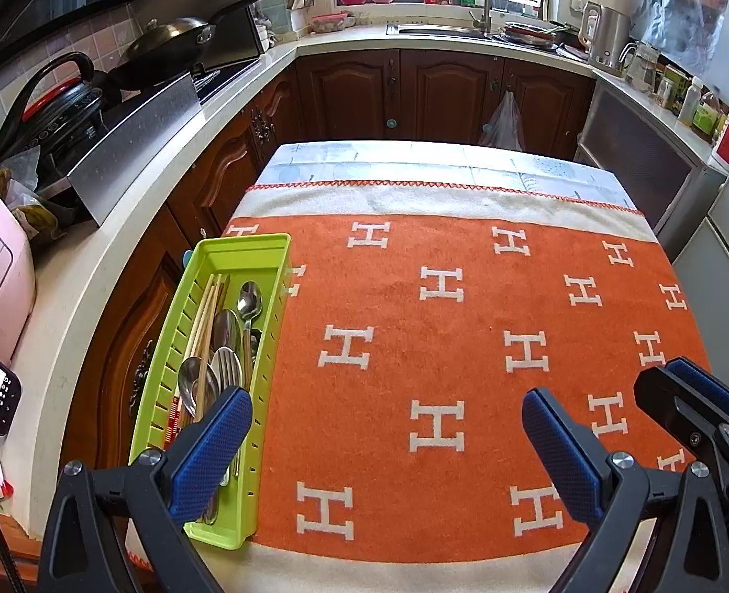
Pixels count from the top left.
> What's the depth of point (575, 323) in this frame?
It's roughly 29.2 cm from the lens.
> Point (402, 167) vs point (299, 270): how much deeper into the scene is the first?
Around 11.3 cm deeper.
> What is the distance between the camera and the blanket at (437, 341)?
About 29.6 cm.
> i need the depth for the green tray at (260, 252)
It's 34.7 cm away.
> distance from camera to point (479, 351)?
Estimated at 28.6 cm.
